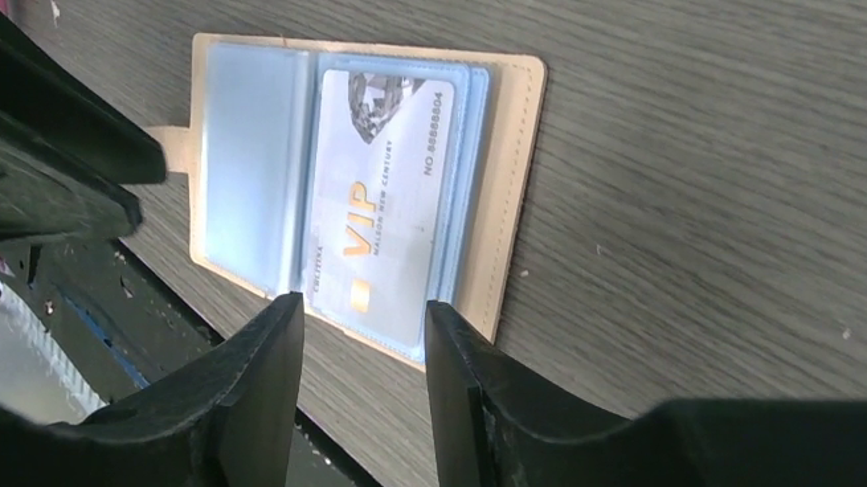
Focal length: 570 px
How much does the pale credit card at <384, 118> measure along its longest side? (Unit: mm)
About 88 mm

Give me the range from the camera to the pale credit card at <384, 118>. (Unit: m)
About 0.185 m

